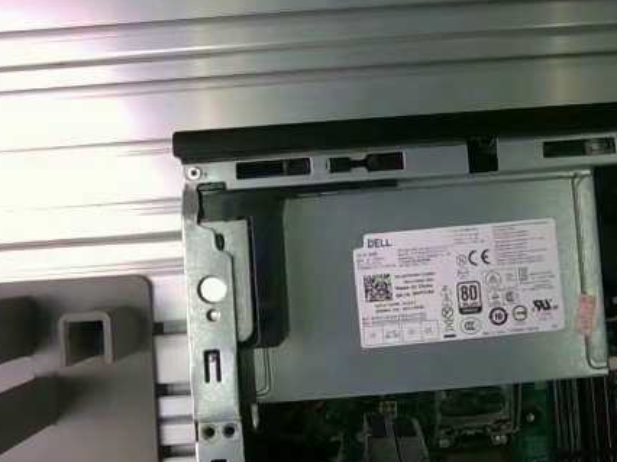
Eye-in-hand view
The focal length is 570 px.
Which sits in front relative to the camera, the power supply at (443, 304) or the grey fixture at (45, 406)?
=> the power supply
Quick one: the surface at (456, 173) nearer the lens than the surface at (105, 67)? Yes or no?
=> yes
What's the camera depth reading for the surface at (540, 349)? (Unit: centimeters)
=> 21.1 cm
